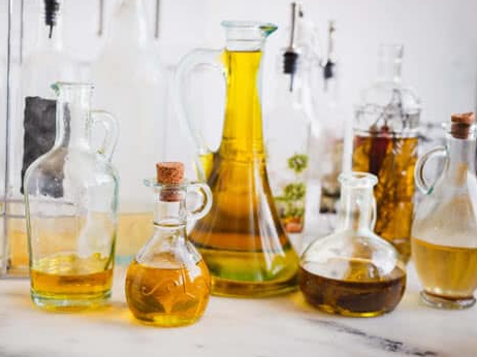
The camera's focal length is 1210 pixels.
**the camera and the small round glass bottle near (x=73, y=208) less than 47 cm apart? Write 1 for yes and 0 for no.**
0

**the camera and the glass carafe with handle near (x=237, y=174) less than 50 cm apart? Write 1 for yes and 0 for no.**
0

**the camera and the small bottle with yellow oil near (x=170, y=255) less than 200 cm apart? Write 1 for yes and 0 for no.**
1

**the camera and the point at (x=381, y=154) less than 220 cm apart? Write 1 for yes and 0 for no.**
1

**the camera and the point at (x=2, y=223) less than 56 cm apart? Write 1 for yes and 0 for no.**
0

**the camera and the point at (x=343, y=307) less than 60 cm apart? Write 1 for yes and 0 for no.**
0

